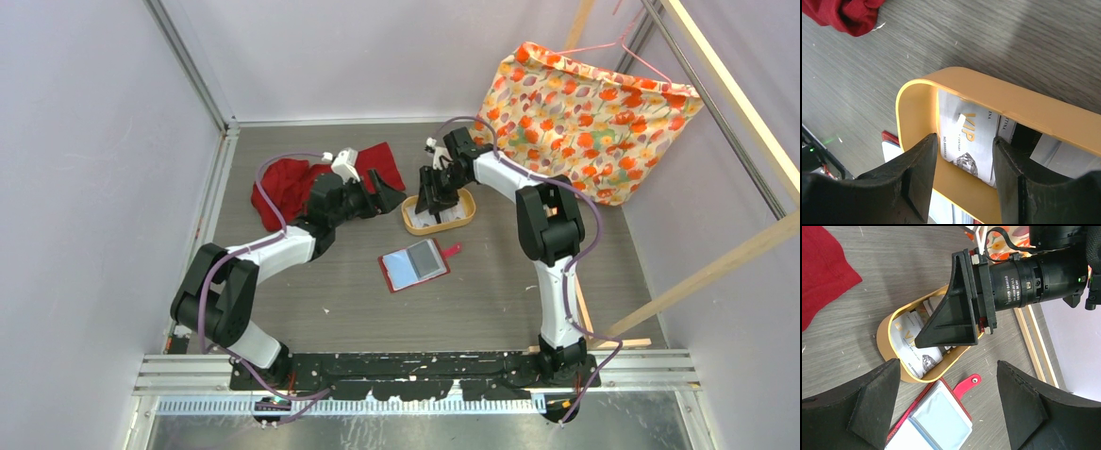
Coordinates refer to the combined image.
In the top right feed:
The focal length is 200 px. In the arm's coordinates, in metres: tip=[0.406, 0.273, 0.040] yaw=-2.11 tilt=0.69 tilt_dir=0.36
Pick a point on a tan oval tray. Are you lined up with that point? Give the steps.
Tan oval tray: at (1015, 107)
Spot straight below the gripper: (971, 132)
Offset right in the picture: about 0.040 m
Offset up in the picture: about 0.040 m
Picture right, in the arm's axes = (cos(yaw), sin(yaw)) = (cos(-2.11), sin(-2.11)) = (-0.513, -0.858)
Picture up, in the arm's axes = (-sin(yaw), cos(yaw)) = (0.858, -0.513)
Move = offset right * picture right + offset up * picture up = 0.040 * (-0.513, -0.858) + 0.040 * (0.858, -0.513) = (0.014, -0.055) m
Target = tip + move = (0.406, 0.273) + (0.014, -0.055) = (0.420, 0.218) m
Distance to move = sqrt(0.014^2 + (-0.055)^2) = 0.057 m
Lined up (within 0.02 m)? 0.057 >= 0.02, so no
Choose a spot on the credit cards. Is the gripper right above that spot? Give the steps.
Credit cards: at (969, 140)
Spot straight below the gripper: (971, 132)
Offset right in the picture: about -0.002 m
Offset up in the picture: about -0.008 m
Picture right, in the arm's axes = (cos(yaw), sin(yaw)) = (cos(-2.11), sin(-2.11)) = (-0.513, -0.858)
Picture up, in the arm's axes = (-sin(yaw), cos(yaw)) = (0.858, -0.513)
Move = offset right * picture right + offset up * picture up = -0.002 * (-0.513, -0.858) + (-0.008) * (0.858, -0.513) = (-0.006, 0.006) m
Target = tip + move = (0.406, 0.273) + (-0.006, 0.006) = (0.400, 0.279) m
Distance to move = sqrt((-0.006)^2 + 0.006^2) = 0.008 m
Lined up (within 0.02 m)? 0.008 < 0.02, so yes
